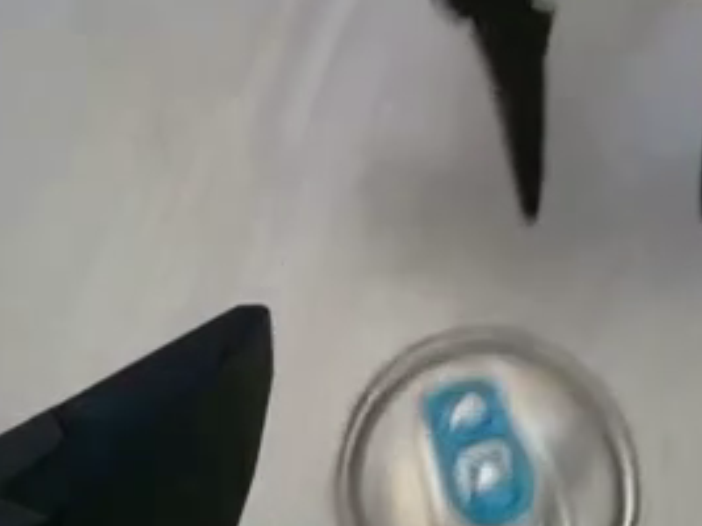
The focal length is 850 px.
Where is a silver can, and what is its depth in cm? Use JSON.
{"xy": [487, 458], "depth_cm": 27.8}
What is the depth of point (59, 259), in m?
0.306
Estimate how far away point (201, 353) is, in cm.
9.0
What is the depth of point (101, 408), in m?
0.076
